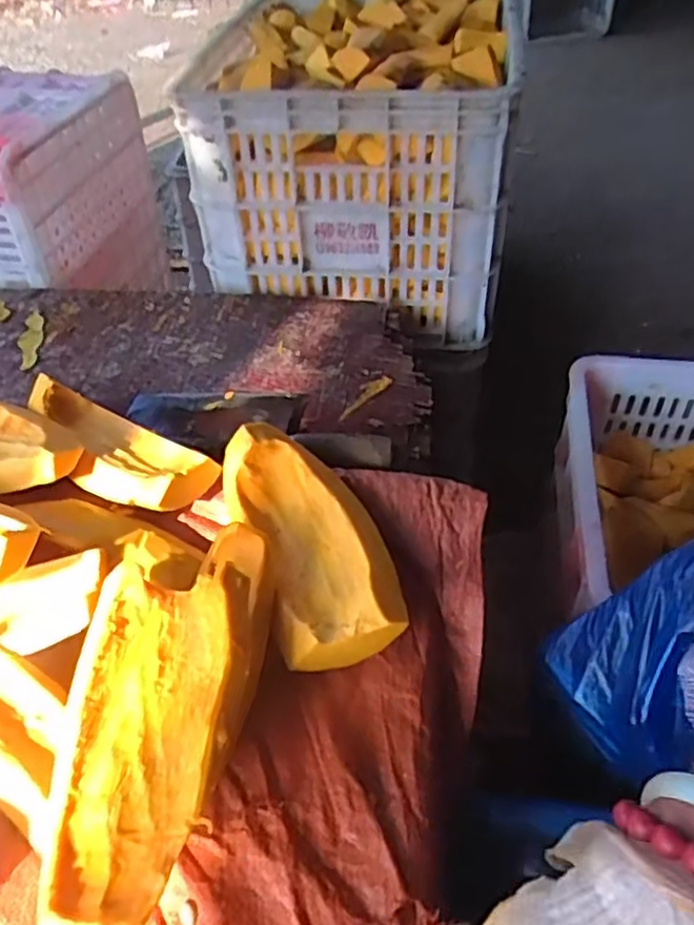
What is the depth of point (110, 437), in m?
0.57
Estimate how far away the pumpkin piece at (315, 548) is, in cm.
52.2
